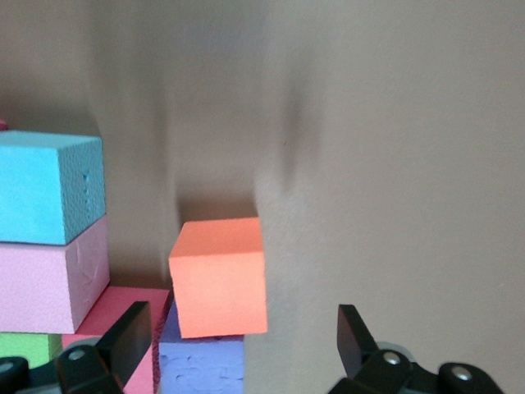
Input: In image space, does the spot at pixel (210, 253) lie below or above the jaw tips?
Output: above
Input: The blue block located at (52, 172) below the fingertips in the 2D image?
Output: no
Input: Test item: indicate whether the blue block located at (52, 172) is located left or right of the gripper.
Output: left
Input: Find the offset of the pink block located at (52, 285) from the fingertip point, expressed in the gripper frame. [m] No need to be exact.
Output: 0.12 left, 0.01 up, 0.03 forward
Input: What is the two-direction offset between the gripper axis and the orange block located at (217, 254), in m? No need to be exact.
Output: 0.02 left, 0.03 up
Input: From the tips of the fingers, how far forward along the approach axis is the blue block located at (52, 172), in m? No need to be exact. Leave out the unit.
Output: 0.02
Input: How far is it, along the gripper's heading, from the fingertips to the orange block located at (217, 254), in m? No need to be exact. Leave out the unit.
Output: 0.02
